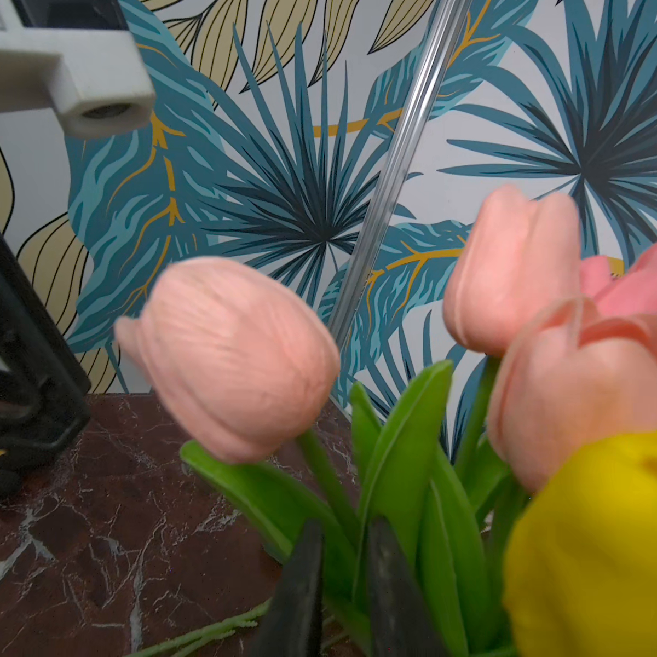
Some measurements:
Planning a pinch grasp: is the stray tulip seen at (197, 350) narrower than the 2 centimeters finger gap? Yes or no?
No
